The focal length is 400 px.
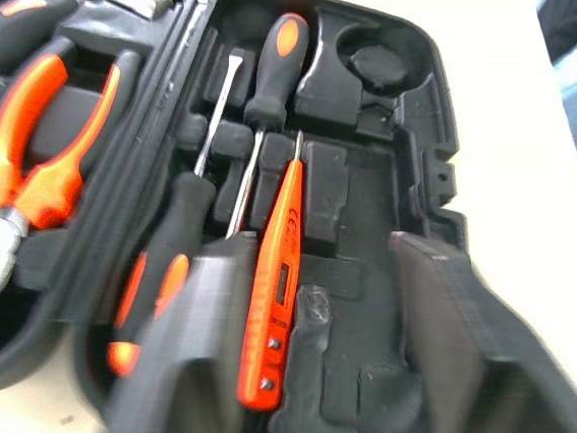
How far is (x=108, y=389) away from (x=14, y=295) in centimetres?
5.1

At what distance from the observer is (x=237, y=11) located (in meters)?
0.24

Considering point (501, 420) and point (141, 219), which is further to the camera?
point (141, 219)

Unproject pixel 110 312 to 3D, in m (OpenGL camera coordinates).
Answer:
(-0.063, -0.034, -0.141)

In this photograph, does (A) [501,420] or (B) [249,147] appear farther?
(B) [249,147]

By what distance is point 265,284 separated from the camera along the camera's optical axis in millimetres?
153

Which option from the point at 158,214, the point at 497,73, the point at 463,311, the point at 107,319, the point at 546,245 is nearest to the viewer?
the point at 463,311

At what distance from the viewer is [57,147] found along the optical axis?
17.7 cm

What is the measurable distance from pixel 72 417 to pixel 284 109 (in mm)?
158

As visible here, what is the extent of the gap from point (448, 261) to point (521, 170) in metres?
0.20

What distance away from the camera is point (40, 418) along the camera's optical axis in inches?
5.52

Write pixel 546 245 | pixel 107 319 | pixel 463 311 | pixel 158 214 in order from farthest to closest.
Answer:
pixel 546 245
pixel 158 214
pixel 107 319
pixel 463 311

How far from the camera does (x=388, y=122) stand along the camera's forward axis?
0.22 m

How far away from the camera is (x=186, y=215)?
16.4cm

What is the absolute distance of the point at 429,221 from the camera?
0.589ft

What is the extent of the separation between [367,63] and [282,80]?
0.06 metres

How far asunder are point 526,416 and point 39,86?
0.21 m

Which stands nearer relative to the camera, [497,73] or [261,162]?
[261,162]

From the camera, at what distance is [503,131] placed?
25.2 cm

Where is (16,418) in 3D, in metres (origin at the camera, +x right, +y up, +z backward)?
(-0.096, -0.071, -0.139)

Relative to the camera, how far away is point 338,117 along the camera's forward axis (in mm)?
214

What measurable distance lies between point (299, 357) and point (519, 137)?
206 millimetres

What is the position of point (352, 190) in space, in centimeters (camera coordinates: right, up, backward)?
(3.2, 1.3, -20.2)
